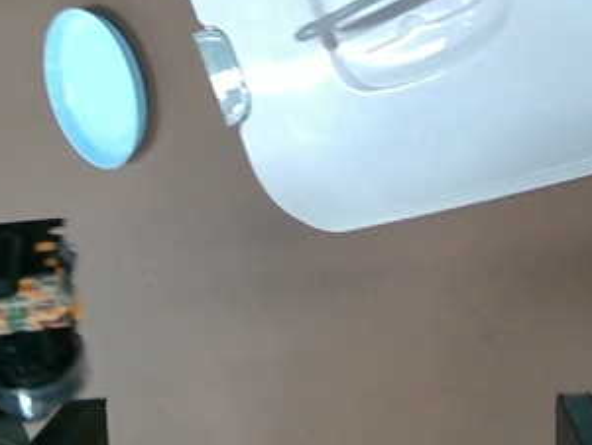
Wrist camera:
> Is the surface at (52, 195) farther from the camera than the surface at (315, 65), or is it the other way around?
the surface at (52, 195)
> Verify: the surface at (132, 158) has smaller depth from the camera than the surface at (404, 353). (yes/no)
no
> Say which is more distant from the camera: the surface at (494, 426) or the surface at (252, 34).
the surface at (494, 426)
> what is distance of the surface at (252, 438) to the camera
903 millimeters
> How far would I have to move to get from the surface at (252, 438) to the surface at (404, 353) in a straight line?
287 millimeters
